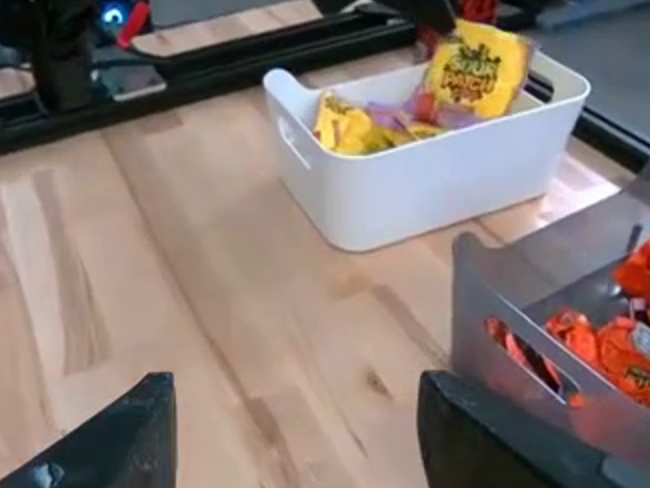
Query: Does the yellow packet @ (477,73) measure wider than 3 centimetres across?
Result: Yes
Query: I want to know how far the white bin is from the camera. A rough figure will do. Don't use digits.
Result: Forty-one centimetres
